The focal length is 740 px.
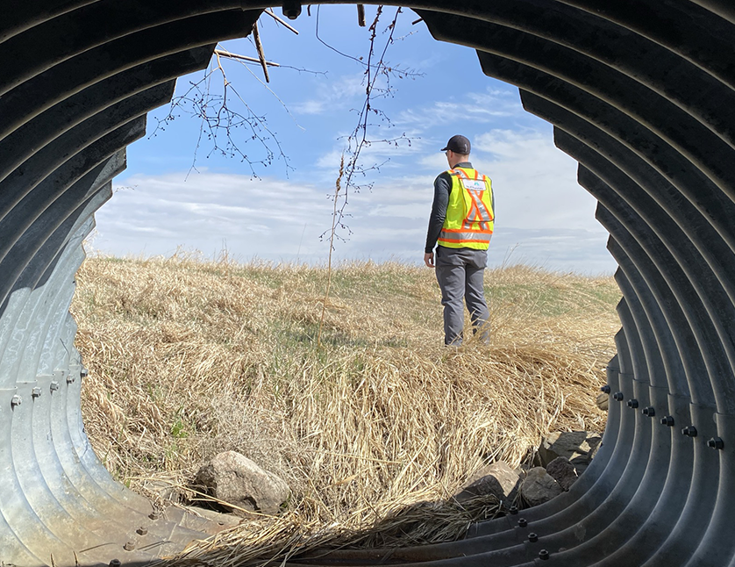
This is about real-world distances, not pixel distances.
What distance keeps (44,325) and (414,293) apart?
814 centimetres

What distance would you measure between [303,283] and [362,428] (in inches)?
215

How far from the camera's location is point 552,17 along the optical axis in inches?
96.5

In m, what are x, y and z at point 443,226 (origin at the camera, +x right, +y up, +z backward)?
(0.83, 0.62, -8.10)

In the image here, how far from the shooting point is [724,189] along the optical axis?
7.43ft

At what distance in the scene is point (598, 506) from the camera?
4124mm

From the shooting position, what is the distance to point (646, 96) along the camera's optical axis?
2.63 meters

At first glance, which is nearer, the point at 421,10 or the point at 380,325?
the point at 421,10

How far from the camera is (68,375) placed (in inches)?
189

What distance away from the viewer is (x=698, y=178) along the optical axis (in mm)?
2694

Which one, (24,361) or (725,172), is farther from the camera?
(24,361)

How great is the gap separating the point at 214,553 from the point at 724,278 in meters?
3.23

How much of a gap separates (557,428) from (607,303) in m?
6.39

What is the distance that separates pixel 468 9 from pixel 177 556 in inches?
136

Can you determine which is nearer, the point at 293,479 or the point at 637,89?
the point at 637,89

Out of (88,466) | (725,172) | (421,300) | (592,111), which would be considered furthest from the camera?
(421,300)

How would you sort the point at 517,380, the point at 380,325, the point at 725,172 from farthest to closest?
1. the point at 380,325
2. the point at 517,380
3. the point at 725,172

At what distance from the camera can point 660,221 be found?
3277 millimetres

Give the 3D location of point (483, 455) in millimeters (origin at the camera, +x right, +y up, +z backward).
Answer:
(930, -1373, -5930)

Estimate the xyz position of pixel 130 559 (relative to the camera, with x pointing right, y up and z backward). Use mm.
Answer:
(-1373, -1596, -4272)

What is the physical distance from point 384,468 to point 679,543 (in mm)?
2825

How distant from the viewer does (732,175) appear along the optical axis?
226 cm

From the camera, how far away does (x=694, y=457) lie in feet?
10.9
